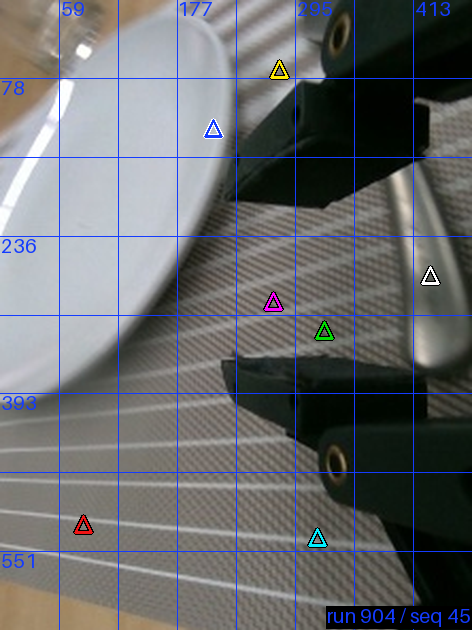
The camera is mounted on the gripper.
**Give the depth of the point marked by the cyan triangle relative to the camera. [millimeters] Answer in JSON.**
{"answer_mm": 114}

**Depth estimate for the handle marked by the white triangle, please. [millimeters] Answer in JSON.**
{"answer_mm": 114}

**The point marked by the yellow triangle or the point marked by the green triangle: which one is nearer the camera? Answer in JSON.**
{"answer": "point marked by the green triangle"}

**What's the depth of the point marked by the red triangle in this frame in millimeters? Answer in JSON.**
{"answer_mm": 165}

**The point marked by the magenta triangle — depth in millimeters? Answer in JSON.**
{"answer_mm": 148}

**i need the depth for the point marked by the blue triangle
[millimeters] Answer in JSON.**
{"answer_mm": 169}

